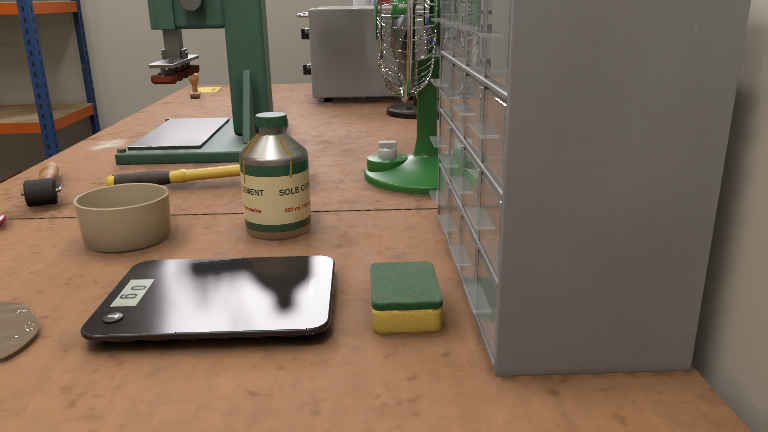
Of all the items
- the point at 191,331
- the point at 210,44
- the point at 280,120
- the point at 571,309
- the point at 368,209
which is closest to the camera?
the point at 571,309

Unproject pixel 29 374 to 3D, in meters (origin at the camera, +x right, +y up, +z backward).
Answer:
(-0.292, -0.131, -0.528)

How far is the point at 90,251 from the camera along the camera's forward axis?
2.571ft

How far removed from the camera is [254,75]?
50.02 inches

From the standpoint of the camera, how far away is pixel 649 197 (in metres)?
0.47

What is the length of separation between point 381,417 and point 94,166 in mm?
924

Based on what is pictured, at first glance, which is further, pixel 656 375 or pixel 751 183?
pixel 656 375

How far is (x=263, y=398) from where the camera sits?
492 millimetres

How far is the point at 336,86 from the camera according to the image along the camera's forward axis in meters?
1.83

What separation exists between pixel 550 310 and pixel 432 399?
0.374 ft

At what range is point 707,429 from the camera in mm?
450

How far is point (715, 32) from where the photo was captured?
43.3cm

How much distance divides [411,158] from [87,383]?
2.139 ft

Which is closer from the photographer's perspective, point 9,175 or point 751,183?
point 751,183

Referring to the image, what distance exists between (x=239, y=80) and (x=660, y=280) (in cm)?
98.0

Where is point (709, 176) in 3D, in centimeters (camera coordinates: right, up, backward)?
(23.7, 2.9, -46.6)

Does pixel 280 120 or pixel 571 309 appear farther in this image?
pixel 280 120

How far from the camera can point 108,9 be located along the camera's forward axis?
2693 mm

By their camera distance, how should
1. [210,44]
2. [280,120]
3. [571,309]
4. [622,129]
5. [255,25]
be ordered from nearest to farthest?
[622,129] < [571,309] < [280,120] < [255,25] < [210,44]

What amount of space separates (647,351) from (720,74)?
219mm

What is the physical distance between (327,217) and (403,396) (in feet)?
1.42

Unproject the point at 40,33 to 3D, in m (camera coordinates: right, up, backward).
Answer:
(-1.456, 0.774, -2.714)

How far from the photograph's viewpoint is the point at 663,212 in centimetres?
47.4
